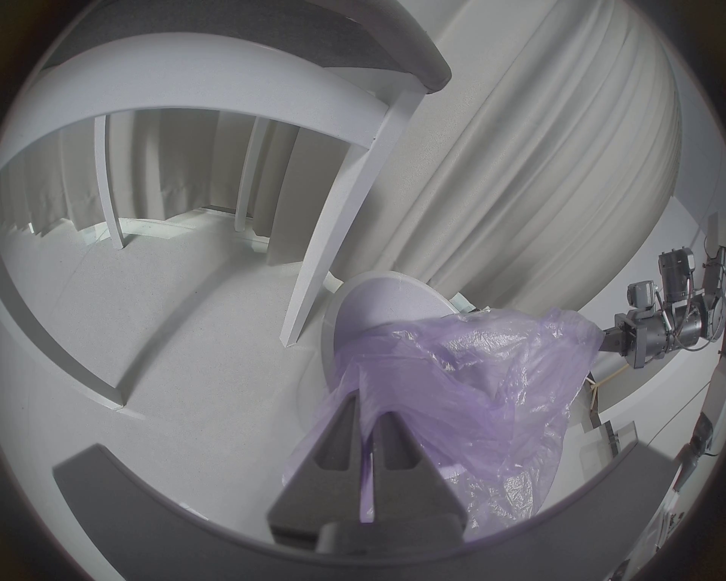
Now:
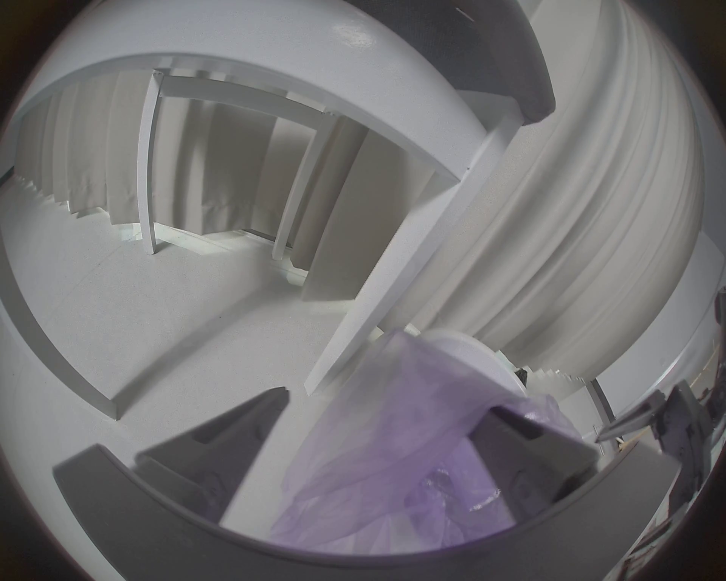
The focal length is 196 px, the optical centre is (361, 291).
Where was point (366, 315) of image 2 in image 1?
[316, 264]
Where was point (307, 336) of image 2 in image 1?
[277, 297]
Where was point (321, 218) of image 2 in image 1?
[276, 185]
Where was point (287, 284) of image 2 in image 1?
[252, 252]
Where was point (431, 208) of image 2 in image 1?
[350, 173]
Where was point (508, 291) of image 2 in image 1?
[457, 238]
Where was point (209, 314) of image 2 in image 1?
[185, 292]
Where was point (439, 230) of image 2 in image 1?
[359, 189]
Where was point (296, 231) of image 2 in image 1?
[254, 201]
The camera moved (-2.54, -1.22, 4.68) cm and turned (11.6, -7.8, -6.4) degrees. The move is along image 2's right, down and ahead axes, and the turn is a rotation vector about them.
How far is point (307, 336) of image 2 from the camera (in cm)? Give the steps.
Match in image 1: (277, 297)
Lens distortion: small
Corrected for the turn = (277, 297) rotated by (-11.6, 7.8, 6.4) degrees = (303, 328)
Shift in y = 328 - 336 = -8 px, too small to triangulate
Depth by eye: about 39.8 cm
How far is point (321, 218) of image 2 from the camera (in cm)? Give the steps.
Match in image 1: (276, 185)
Lens distortion: too large to triangulate
Depth by eye: about 41.0 cm
